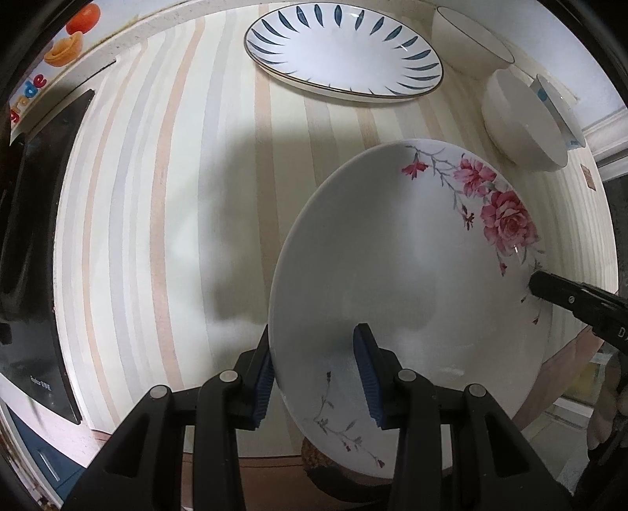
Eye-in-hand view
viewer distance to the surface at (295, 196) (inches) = 7
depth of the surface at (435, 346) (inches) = 6
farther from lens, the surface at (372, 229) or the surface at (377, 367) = surface at (372, 229)
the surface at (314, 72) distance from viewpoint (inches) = 7
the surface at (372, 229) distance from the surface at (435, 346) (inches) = 4
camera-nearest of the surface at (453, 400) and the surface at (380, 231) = surface at (453, 400)
